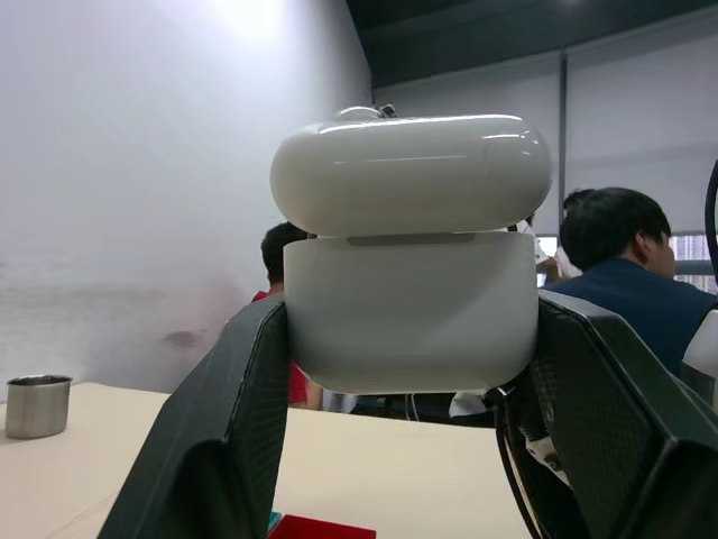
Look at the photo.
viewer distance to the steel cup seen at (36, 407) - 62.2 centimetres
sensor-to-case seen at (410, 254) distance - 8.7 centimetres
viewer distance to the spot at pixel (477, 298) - 8.4 centimetres
